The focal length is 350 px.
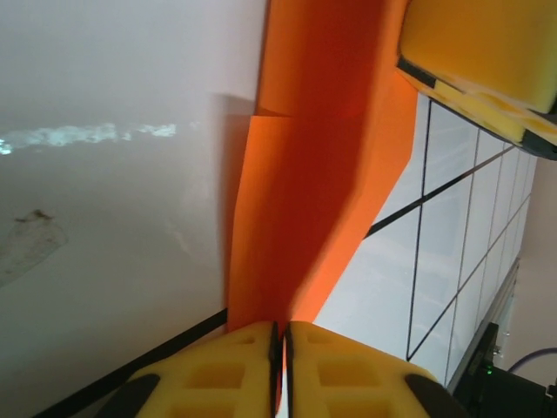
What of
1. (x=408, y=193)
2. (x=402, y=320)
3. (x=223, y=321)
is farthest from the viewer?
(x=402, y=320)

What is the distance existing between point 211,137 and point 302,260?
3.7 cm

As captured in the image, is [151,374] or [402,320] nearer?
[151,374]

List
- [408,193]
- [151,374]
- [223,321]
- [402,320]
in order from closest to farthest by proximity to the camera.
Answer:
[151,374]
[223,321]
[408,193]
[402,320]

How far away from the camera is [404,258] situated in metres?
0.170

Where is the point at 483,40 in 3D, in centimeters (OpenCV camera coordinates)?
(4.5, -3.8, 7.5)

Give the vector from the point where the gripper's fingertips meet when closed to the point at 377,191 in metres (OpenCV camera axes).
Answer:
(0.036, -0.042, 0.033)

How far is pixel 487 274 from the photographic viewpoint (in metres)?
0.368

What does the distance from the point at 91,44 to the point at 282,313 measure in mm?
69

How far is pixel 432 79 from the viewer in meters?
0.119

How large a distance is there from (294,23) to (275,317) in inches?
2.79

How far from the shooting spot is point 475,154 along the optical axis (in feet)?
0.788

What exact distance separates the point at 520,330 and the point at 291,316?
2.399ft

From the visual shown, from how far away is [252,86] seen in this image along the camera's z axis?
79 millimetres

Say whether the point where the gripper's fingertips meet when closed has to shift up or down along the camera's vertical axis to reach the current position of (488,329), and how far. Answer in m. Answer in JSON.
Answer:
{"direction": "down", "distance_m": 0.116}

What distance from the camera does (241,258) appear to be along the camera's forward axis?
0.275 ft

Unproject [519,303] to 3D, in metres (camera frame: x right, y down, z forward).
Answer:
(0.443, 0.169, 0.624)

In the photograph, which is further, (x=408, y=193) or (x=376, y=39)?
(x=408, y=193)

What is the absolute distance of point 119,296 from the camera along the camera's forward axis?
64mm

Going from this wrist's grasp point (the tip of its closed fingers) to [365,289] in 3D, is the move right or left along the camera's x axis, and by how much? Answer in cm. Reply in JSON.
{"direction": "right", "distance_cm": 3.6}

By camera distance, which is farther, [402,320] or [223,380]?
[402,320]

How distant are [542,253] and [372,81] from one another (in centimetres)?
66.9

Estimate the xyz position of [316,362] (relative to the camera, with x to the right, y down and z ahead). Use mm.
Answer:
(8, 30, 69)

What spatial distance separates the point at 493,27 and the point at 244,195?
0.214 ft

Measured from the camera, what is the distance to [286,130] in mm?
83

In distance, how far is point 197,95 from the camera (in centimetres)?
6.9

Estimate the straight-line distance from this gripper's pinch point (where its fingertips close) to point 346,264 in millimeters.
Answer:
42
